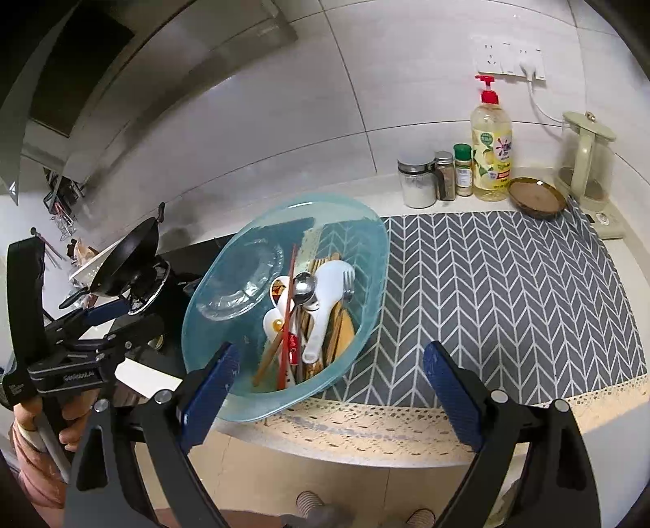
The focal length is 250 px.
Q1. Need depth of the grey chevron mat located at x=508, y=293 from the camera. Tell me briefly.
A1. Estimated at 29.9 cm.

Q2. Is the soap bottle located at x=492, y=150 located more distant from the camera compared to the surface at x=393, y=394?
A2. yes

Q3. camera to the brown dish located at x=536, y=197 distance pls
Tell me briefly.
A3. Maybe 38.8 cm.

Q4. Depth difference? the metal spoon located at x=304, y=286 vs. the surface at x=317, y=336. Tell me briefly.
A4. Roughly 4.8 cm farther from the camera.

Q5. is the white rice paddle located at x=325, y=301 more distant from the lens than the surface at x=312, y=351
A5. yes

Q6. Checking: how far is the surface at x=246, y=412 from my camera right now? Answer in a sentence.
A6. That's 18.9 cm.

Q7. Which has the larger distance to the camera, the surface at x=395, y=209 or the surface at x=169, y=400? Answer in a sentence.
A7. The surface at x=395, y=209 is further.

